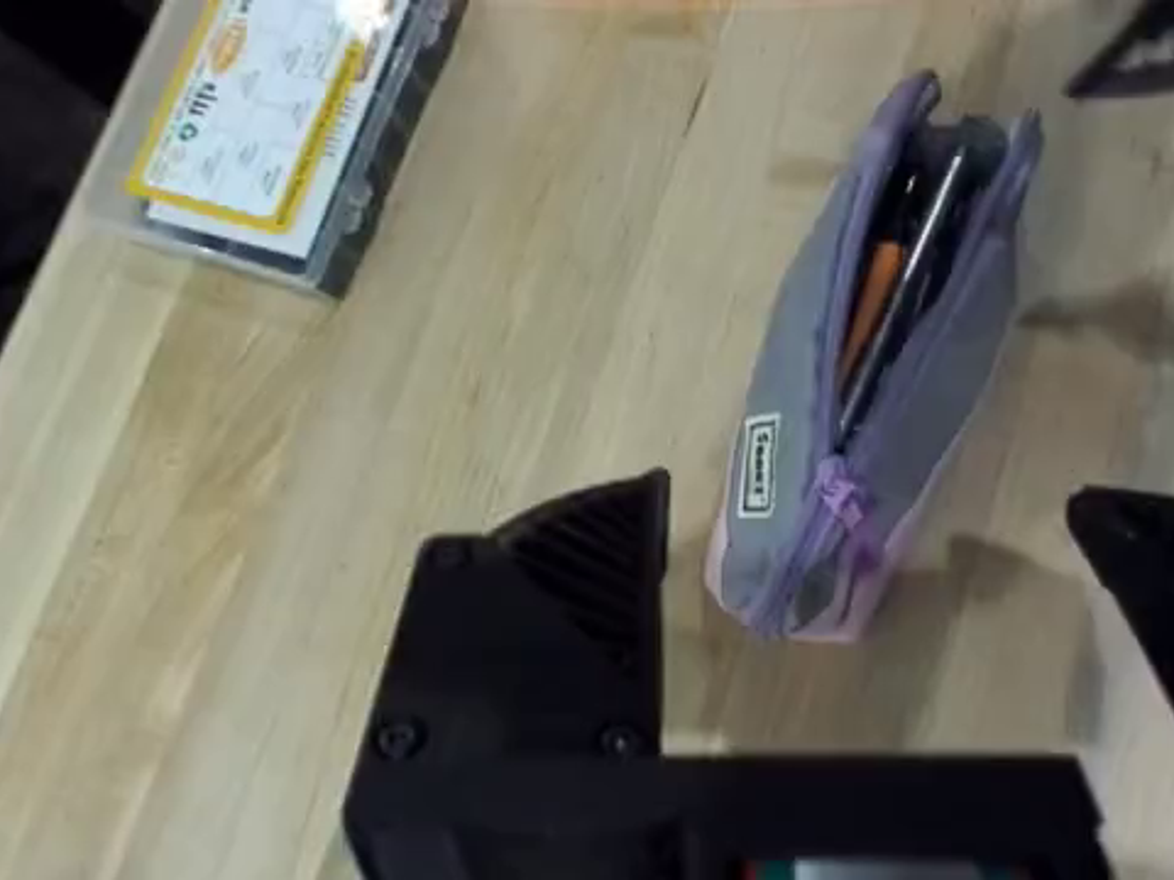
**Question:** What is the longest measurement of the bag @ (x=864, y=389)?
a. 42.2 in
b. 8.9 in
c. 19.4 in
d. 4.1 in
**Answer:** b. 8.9 in

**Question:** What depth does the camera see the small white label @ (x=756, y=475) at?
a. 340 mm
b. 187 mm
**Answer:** a. 340 mm

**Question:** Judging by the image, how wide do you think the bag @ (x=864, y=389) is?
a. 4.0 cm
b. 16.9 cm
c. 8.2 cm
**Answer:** c. 8.2 cm

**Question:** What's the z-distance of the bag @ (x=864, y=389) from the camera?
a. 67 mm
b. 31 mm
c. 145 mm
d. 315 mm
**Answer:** d. 315 mm

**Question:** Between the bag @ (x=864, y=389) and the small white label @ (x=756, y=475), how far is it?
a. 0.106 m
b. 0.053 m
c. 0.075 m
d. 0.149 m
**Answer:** b. 0.053 m

